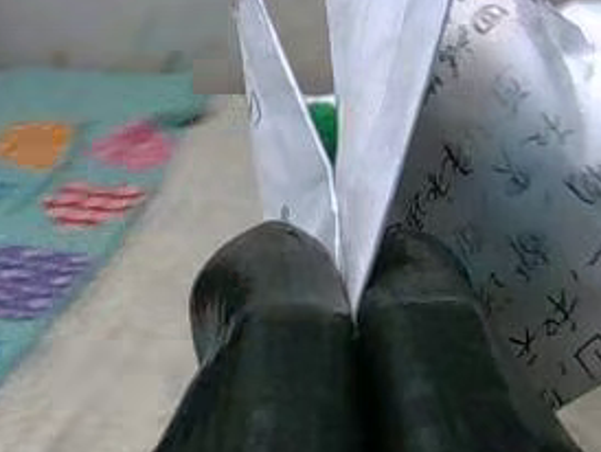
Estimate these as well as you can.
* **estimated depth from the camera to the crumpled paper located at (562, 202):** 111 millimeters
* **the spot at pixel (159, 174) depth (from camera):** 1117 millimeters
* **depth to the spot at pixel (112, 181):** 1097 millimeters
